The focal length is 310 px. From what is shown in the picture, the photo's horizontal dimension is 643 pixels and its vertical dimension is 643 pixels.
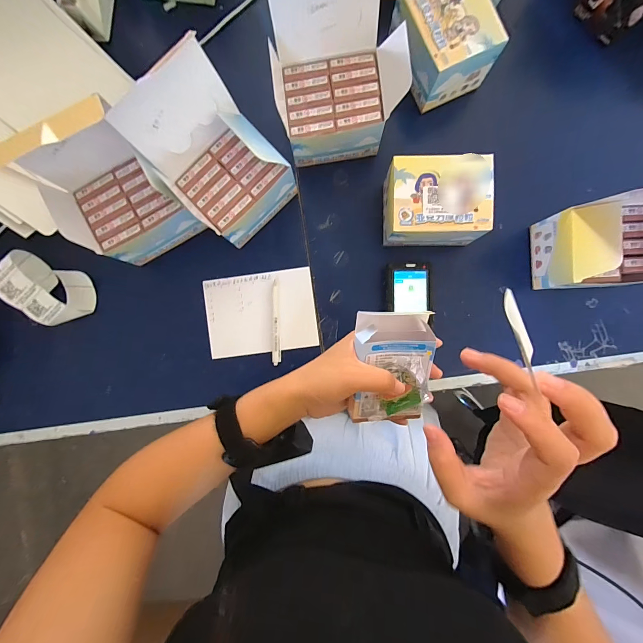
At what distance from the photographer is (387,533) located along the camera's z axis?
11.54 inches

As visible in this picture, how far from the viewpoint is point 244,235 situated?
488 mm

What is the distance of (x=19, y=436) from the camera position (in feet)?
1.728

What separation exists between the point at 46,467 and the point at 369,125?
5.332 feet

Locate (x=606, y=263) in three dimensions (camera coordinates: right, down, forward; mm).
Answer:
(368, -75, 404)

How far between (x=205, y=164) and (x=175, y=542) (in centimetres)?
47.0

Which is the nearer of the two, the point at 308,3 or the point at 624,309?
the point at 308,3

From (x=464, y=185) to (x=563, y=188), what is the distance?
0.231 metres

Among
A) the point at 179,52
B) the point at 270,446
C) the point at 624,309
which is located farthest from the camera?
the point at 624,309

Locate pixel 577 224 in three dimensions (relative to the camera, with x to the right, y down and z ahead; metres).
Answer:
(0.346, -0.131, 0.422)

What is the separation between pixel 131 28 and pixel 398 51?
1.578ft

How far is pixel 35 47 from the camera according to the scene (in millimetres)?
478

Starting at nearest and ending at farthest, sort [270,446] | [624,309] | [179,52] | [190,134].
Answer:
[270,446]
[179,52]
[190,134]
[624,309]

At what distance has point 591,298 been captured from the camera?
50.5cm

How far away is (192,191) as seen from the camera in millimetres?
445

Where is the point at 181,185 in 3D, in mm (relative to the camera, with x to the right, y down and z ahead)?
(-201, -195, 447)

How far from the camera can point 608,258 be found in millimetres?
403

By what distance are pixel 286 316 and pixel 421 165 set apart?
0.296 metres

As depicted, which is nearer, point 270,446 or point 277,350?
point 270,446

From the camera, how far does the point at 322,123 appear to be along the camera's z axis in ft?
1.448

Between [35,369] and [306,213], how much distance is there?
55.5cm

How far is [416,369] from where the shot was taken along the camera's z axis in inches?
10.40

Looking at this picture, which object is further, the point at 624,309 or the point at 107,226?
the point at 624,309
